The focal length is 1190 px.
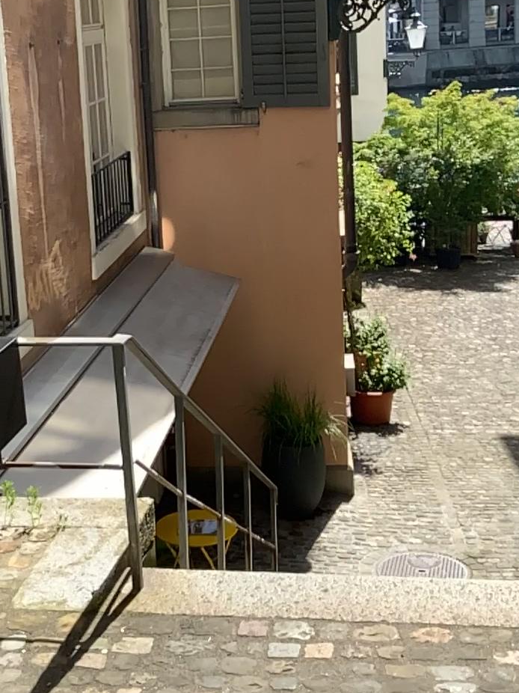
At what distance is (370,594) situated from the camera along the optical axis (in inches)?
160

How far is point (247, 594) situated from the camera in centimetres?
414

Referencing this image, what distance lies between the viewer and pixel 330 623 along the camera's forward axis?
3.91 m

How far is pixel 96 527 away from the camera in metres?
4.63

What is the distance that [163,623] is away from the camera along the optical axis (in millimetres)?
3938

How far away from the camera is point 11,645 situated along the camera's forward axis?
151 inches
